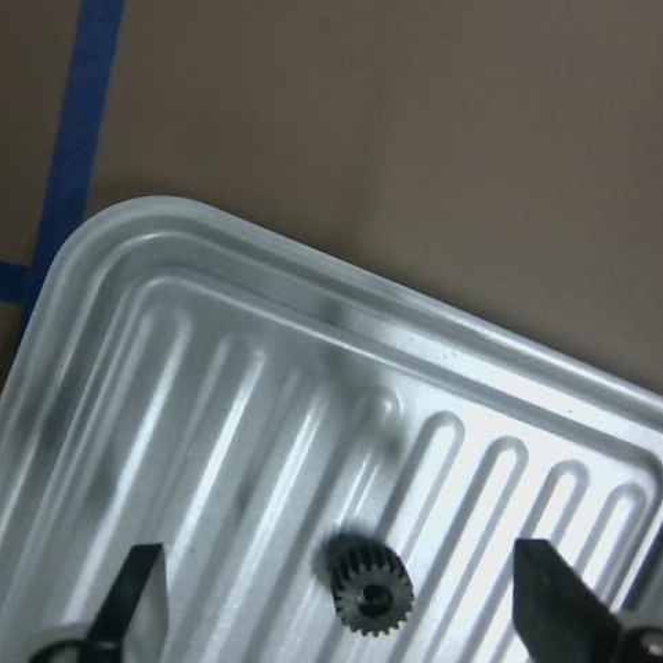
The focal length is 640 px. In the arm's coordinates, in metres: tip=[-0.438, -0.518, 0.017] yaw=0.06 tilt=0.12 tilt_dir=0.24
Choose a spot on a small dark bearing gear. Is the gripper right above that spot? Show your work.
Small dark bearing gear: at (373, 594)
Where the gripper would land: (323, 534)
Error right in the picture ~ 0.013 m
Error up in the picture ~ -0.016 m
Picture right, in the arm's axes = (cos(yaw), sin(yaw)) = (cos(0.06), sin(0.06)) = (0.998, 0.060)
Picture up, in the arm's axes = (-sin(yaw), cos(yaw)) = (-0.060, 0.998)
Move = error right * picture right + error up * picture up = 0.013 * (0.998, 0.060) + (-0.016) * (-0.060, 0.998) = (0.014, -0.015) m
New position = tip + move = (-0.438, -0.518) + (0.014, -0.015) = (-0.424, -0.533) m
Distance to move = sqrt(0.014**2 + (-0.015)**2) = 0.021 m
Lined up (within 0.02 m)? 0.021 >= 0.02, so no
